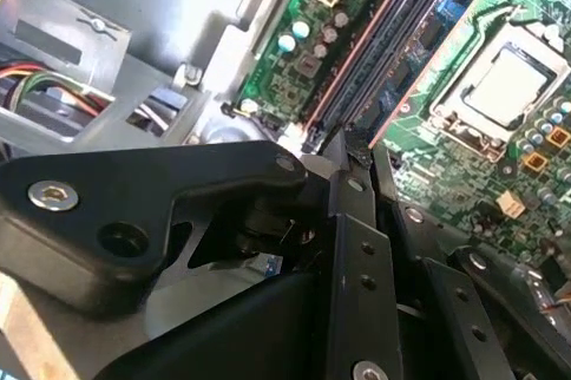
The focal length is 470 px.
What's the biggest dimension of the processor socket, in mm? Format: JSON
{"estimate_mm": 70}
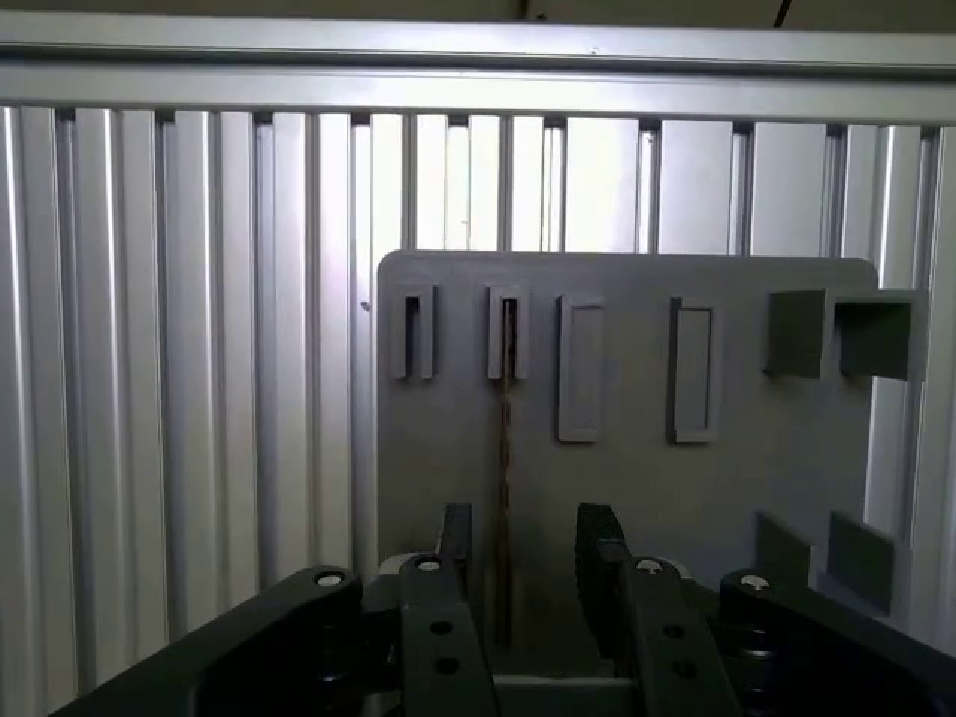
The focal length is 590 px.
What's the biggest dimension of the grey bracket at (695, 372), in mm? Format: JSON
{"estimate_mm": 57}
